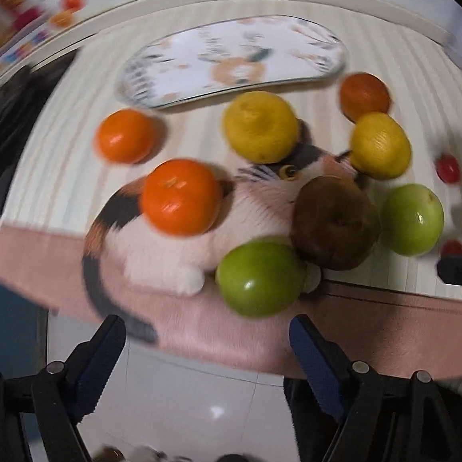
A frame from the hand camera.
Would light from a torch held at the brown fruit at [334, 222] have to travel right or left across the picture to reach the green apple? Format: JSON
Answer:
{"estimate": "left"}
If this photo were mirrored horizontally, which would appear on the left, the brown fruit at [334, 222] or the green apple? Format: JSON
Answer:
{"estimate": "the brown fruit"}
